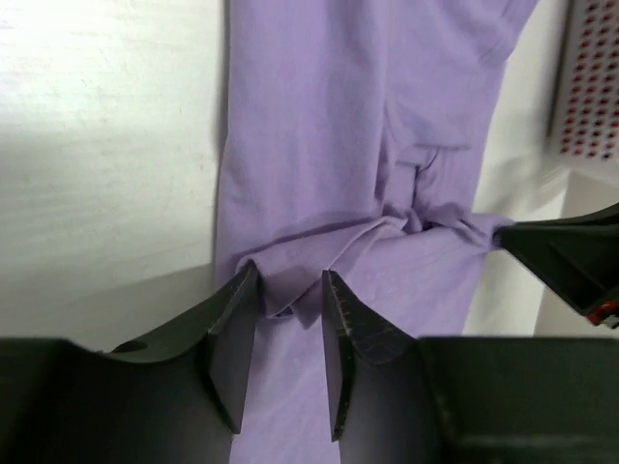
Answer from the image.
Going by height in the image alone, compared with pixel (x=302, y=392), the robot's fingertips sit higher.
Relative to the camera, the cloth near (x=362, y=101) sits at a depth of 17.9 cm.
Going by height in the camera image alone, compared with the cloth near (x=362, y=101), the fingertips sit lower.
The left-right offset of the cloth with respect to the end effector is 3.3 cm to the right.
